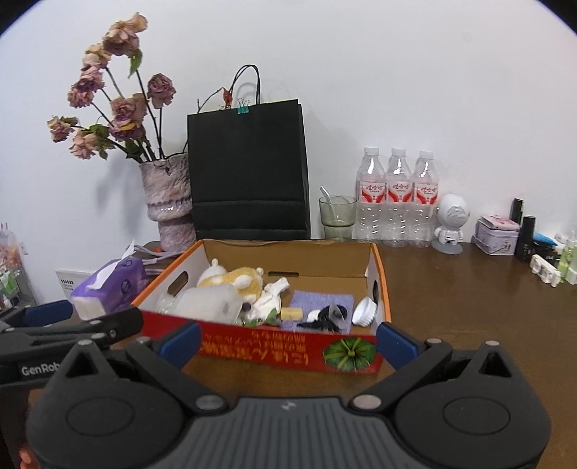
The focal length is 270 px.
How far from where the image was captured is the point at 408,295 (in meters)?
0.423

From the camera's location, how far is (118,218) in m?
0.756

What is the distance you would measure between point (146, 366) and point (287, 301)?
36.7 centimetres

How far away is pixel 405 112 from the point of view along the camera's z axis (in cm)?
49.8

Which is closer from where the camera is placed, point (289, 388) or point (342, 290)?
point (289, 388)

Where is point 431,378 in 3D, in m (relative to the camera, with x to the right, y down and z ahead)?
(0.045, 0.037, 0.070)

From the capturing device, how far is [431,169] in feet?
1.675

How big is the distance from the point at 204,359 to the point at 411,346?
0.969ft

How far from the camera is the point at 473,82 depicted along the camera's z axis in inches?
16.43

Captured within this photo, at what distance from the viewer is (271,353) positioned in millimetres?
293

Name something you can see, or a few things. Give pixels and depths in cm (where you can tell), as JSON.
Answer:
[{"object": "purple cloth", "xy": [325, 301]}, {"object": "cardboard box", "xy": [274, 346], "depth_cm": 28.6}, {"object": "glass", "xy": [337, 217]}, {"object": "brown table", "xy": [469, 307], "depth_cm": 37.3}, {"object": "white cap", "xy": [364, 312], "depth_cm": 34.6}, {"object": "yellow-and-white plush toy", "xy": [238, 280]}]

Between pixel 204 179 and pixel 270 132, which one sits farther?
pixel 204 179

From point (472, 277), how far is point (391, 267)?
6.95 inches

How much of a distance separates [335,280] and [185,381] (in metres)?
0.428

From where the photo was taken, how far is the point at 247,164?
0.512 meters

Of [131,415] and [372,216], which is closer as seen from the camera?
[131,415]

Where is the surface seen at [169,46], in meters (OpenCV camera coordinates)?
(-0.319, -0.568, 0.489)

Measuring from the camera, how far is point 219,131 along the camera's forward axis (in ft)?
1.629
